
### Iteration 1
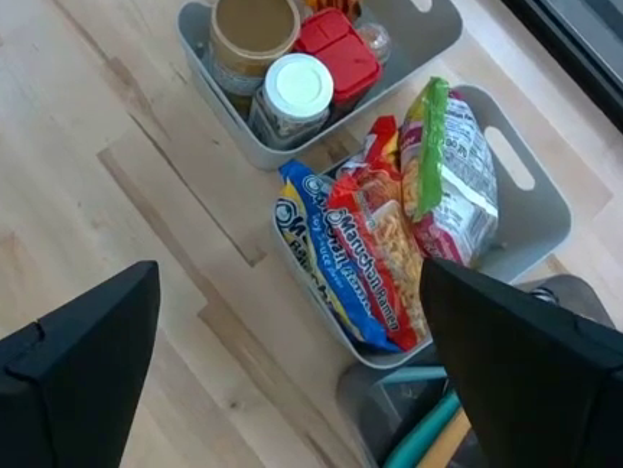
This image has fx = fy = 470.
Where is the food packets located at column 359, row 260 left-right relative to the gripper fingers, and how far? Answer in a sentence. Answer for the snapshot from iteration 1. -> It's 0.053 m to the right.

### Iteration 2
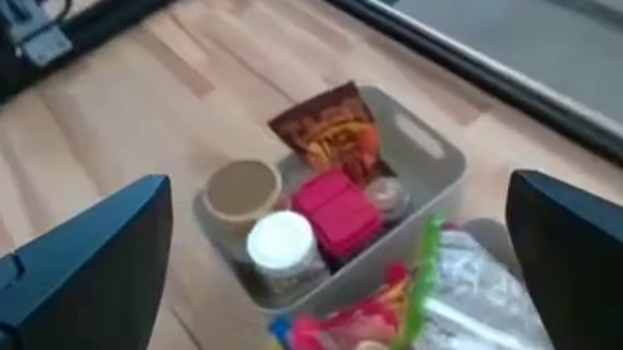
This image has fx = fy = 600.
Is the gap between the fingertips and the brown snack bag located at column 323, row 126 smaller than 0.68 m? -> Yes
